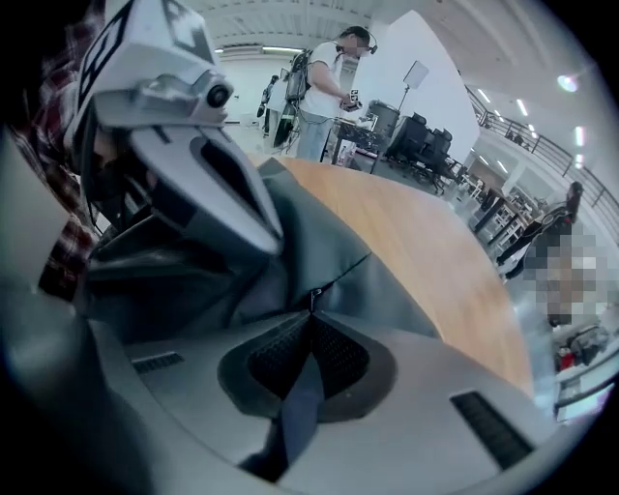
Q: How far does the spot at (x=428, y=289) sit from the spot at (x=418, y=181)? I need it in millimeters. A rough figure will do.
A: Approximately 3130 mm.
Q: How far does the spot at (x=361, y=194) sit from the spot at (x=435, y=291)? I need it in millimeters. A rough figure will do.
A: Approximately 293 mm.
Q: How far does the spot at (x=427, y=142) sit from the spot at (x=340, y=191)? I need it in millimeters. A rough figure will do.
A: Approximately 3555 mm.
